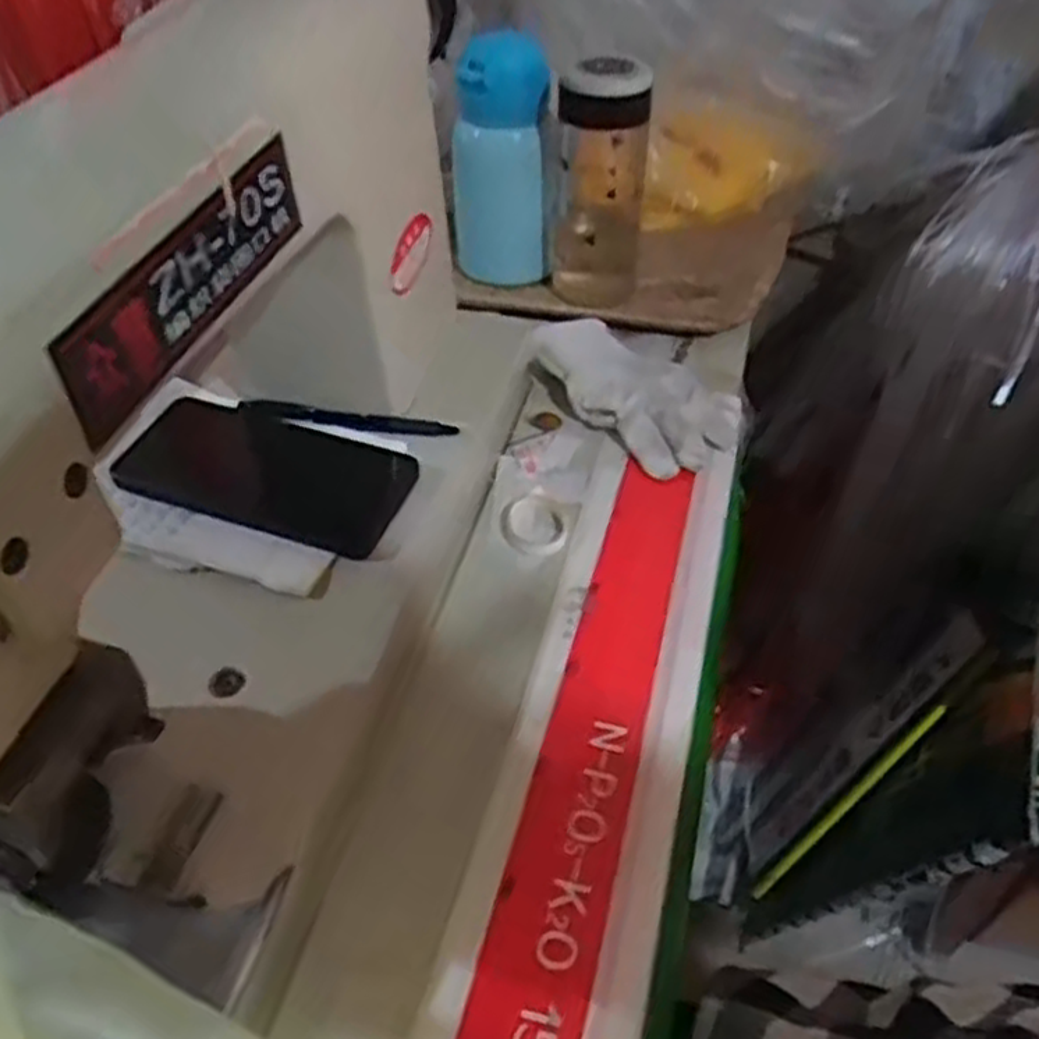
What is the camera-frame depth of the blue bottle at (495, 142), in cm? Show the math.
Edges: (503, 29), (496, 286)
Actual size across the line of sight ≈ 19.2 cm
Size in pixels = √((503 - 496)² + (286 - 29)²) = 257 px
Focal length ≈ 950 px
Distance from the camera = focal length · actual size / size in pixels = 950 · 19.2 / 257 = 71.0 cm
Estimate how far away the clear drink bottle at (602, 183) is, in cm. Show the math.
Edges: (607, 56), (597, 309)
Actual size across the line of sight ≈ 19.0 cm
Size in pixels = √((607 - 597)² + (309 - 56)²) = 253 px
Distance from the camera = focal length · actual size / size in pixels = 950 · 19.0 / 253 = 71.3 cm
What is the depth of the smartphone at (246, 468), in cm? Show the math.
Edges: (140, 436), (398, 513)
Actual size across the line of sight ≈ 15.8 cm
Size in pixels = √((398 - 140)² + (513 - 436)²) = 269 px
Distance from the camera = focal length · actual size / size in pixels = 950 · 15.8 / 269 = 55.8 cm
